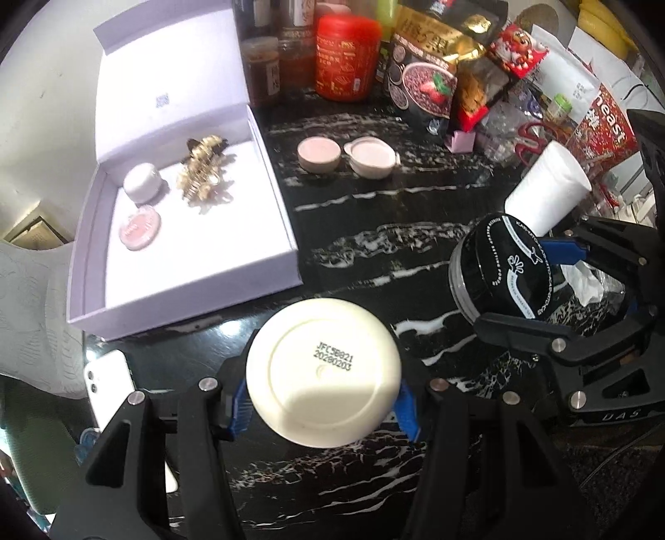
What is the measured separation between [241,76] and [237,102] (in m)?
0.040

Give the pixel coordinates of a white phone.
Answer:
(110, 389)

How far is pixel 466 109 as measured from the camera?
28.1 centimetres

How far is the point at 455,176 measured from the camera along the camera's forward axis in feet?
1.027

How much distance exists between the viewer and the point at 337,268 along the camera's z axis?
0.240 meters

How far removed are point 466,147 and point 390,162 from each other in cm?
17.4

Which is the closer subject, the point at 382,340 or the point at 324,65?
the point at 382,340

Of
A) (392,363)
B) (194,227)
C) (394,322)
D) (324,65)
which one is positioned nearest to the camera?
(392,363)

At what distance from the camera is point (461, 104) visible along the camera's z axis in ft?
0.931

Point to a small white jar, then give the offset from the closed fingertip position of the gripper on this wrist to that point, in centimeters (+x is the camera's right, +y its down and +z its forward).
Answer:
(142,188), offset (-21.0, -12.5, 9.9)

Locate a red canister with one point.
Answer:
[347,62]

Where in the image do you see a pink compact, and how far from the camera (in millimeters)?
(139,227), 228 millimeters

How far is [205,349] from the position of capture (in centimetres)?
19.8

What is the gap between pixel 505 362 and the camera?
20.8cm

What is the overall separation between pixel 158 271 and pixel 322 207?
7.33 inches

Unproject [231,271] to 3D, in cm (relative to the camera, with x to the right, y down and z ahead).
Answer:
(-6.4, 0.3, 16.7)

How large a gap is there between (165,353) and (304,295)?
0.143 m

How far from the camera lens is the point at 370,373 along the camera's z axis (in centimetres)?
7.8

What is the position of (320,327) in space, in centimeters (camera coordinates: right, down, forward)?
(-0.1, 2.0, 8.4)

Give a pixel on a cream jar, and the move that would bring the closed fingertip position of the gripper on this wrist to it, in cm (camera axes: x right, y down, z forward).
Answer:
(323, 372), offset (0.0, -0.1, -5.3)

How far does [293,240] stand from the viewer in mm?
183

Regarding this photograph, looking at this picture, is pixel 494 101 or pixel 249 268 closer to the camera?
pixel 249 268

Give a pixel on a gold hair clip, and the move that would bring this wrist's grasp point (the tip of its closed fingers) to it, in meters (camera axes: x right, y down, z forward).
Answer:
[203,171], offset (-0.132, -0.138, 0.111)
